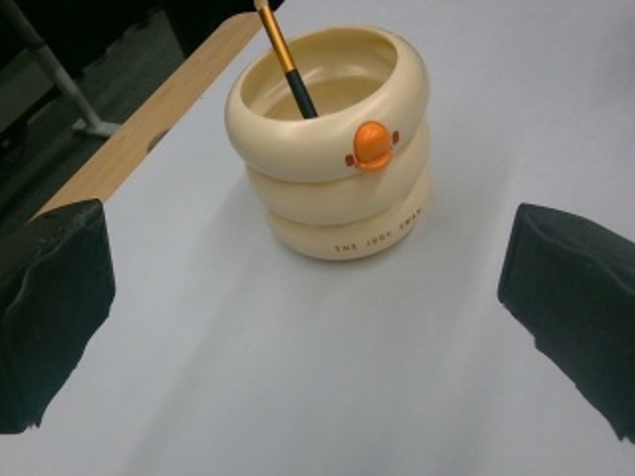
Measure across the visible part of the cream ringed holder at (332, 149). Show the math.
True size ≈ 12.7 cm
Opposite edges: (302, 253), (356, 27)
Apparent size = √((356 - 302)² + (253 - 27)²) = 232 px
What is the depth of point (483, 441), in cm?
18.3
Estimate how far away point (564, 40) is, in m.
0.328
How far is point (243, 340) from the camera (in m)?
0.245
